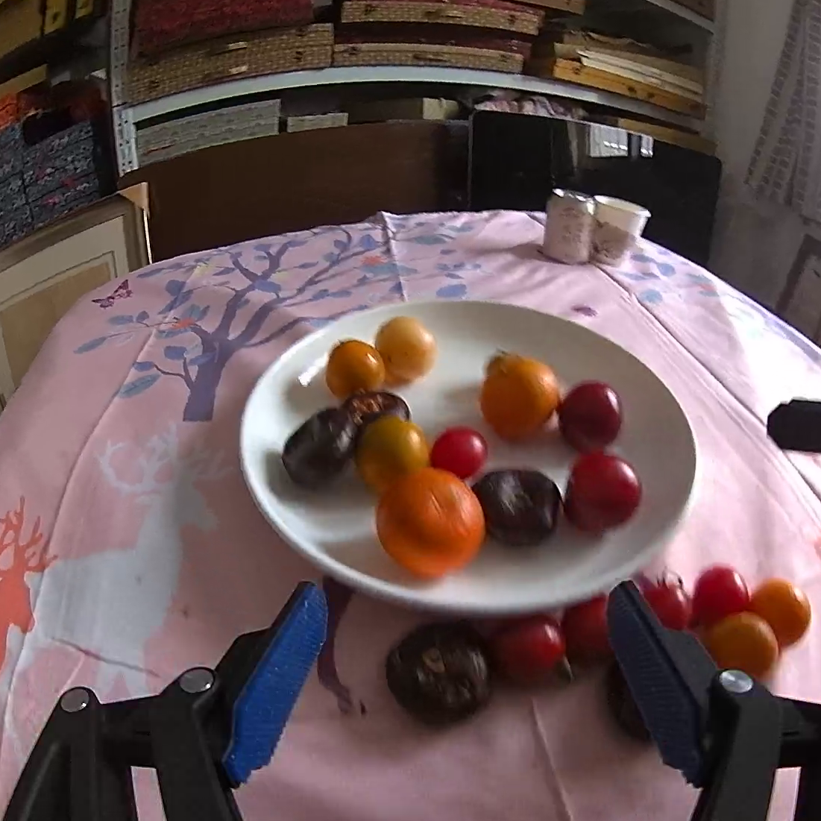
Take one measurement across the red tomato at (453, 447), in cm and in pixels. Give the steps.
True size ≈ 2.7 cm
Endpoints: (435, 440), (485, 461)
Size in the image = √((485 - 435)² + (461 - 440)²) = 54 px
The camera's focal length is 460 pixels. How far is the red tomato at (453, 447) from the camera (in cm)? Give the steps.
Depth = focal length · true size / size in the image = 460 · 2.7 / 54 = 23.0 cm
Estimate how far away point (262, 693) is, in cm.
7.4
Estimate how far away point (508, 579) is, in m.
0.199
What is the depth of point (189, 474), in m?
0.239
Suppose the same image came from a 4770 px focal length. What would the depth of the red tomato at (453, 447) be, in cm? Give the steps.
Depth = focal length · true size / size in the image = 4770 · 2.7 / 54 = 238.5 cm
